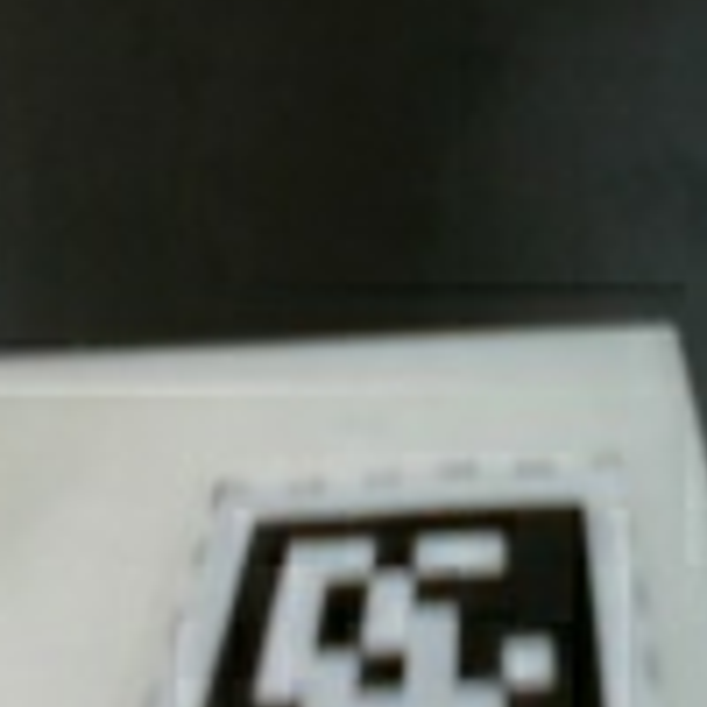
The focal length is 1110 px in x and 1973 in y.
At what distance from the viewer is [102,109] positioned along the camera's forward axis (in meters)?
0.137

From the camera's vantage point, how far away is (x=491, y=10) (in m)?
0.129

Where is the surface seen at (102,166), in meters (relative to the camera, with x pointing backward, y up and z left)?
(-0.138, 0.012, 0.029)

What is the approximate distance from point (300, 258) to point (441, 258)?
1.7 centimetres

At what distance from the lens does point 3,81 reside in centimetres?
13.7

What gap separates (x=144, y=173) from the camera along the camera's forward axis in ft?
0.451

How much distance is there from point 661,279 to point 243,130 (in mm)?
51

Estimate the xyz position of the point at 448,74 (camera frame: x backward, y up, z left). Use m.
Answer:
(-0.131, 0.018, -0.011)

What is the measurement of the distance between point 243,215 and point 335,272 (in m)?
0.011

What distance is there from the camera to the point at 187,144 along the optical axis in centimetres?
13.6

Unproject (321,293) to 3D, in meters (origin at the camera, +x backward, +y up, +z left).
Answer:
(-0.137, 0.004, 0.004)

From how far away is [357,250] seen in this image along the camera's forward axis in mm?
136

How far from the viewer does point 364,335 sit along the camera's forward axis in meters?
0.138

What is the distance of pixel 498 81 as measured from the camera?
0.130m

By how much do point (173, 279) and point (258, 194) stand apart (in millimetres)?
12

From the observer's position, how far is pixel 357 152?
0.134 metres
